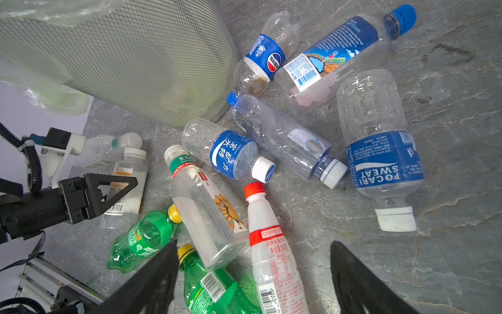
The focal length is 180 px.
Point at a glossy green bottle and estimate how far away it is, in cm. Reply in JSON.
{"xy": [213, 293], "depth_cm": 21.7}
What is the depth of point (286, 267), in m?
0.200
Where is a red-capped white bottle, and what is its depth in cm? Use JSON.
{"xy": [279, 286], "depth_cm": 19.1}
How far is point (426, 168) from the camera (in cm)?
20.6
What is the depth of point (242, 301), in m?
0.225
